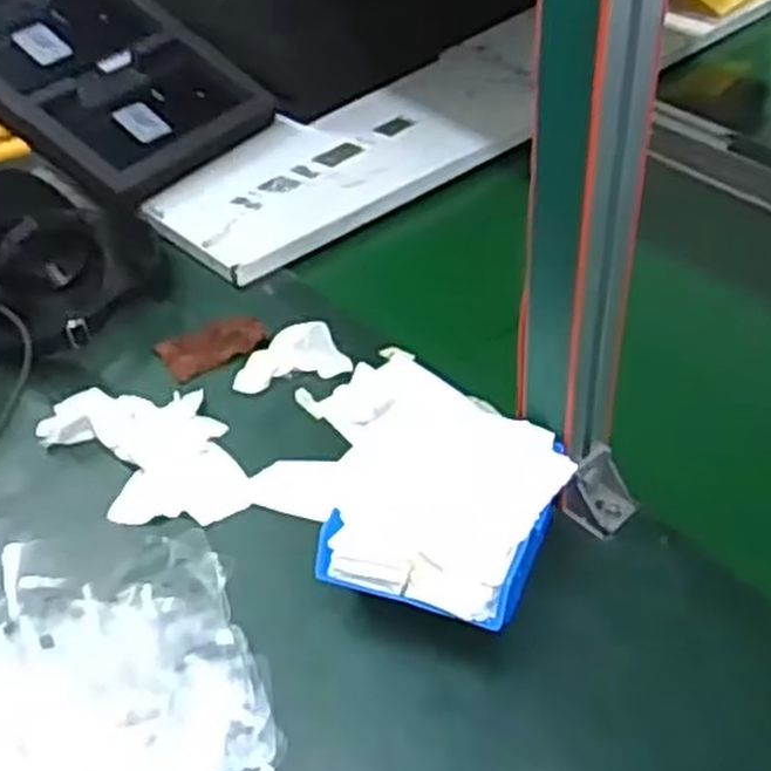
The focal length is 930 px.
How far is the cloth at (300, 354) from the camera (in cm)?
72.6
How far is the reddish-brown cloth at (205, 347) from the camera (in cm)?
75.8
